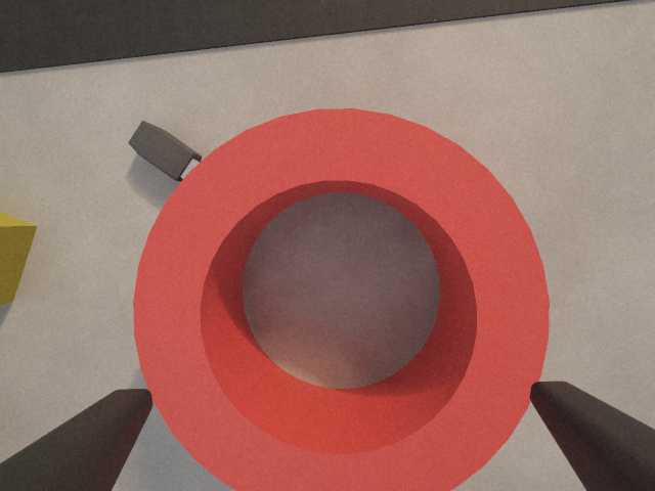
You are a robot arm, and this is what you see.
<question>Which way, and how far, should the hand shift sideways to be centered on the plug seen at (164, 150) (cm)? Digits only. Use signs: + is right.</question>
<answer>-6.0</answer>
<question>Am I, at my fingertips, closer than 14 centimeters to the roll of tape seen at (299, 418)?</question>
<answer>Yes.</answer>
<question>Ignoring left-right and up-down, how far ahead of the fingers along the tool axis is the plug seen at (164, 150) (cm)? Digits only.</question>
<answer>9.4</answer>
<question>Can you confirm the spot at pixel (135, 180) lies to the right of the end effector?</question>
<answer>No.</answer>
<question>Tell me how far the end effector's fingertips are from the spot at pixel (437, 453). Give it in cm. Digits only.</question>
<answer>5.8</answer>
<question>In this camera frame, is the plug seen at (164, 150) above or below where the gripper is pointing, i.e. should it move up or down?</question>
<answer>up</answer>
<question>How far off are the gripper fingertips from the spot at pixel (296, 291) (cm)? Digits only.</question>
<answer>9.1</answer>
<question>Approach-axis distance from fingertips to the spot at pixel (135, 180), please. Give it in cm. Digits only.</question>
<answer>10.2</answer>
